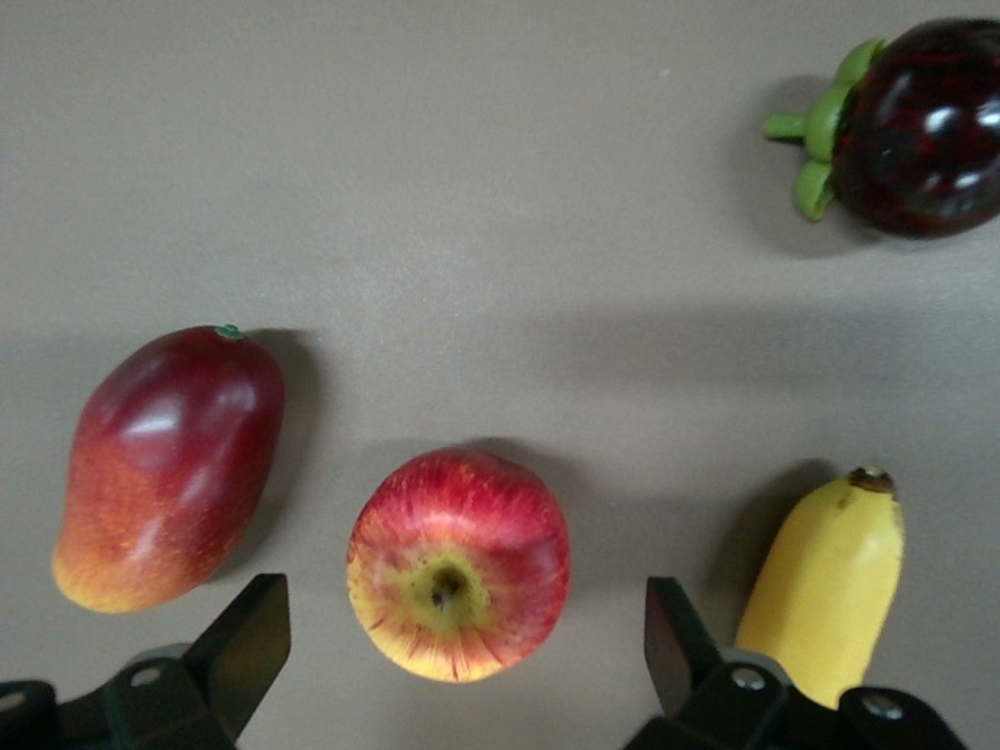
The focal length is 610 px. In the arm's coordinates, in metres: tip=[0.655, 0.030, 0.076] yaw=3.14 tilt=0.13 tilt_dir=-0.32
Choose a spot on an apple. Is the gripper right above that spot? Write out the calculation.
Apple: pixel (458, 564)
Going straight down, the gripper lands at: (477, 587)
Offset right in the image ~ -0.006 m
Offset up in the image ~ 0.007 m
Image right, in the arm's axes = (cos(yaw), sin(yaw)) = (cos(3.14), sin(3.14)) = (-1.000, 0.002)
Image up, in the arm's axes = (-sin(yaw), cos(yaw)) = (-0.002, -1.000)
Move = offset right * image right + offset up * image up = -0.006 * (-1.000, 0.002) + 0.007 * (-0.002, -1.000) = (0.006, -0.007) m
New position = tip + move = (0.655, 0.030) + (0.006, -0.007) = (0.661, 0.023) m
Distance to move = sqrt(0.006**2 + (-0.007)**2) = 0.009 m
Lined up (within 0.02 m)? 0.009 < 0.02, so yes
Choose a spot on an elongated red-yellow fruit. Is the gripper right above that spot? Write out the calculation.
Elongated red-yellow fruit: pixel (166, 466)
Going straight down, the gripper lands at: (477, 587)
Offset right in the image ~ -0.105 m
Offset up in the image ~ 0.035 m
Image right, in the arm's axes = (cos(yaw), sin(yaw)) = (cos(3.14), sin(3.14)) = (-1.000, 0.002)
Image up, in the arm's axes = (-sin(yaw), cos(yaw)) = (-0.002, -1.000)
Move = offset right * image right + offset up * image up = -0.105 * (-1.000, 0.002) + 0.035 * (-0.002, -1.000) = (0.105, -0.035) m
New position = tip + move = (0.655, 0.030) + (0.105, -0.035) = (0.760, -0.005) m
Distance to move = sqrt(0.105**2 + (-0.035)**2) = 0.111 m
Lined up (within 0.02 m)? 0.111 >= 0.02, so no
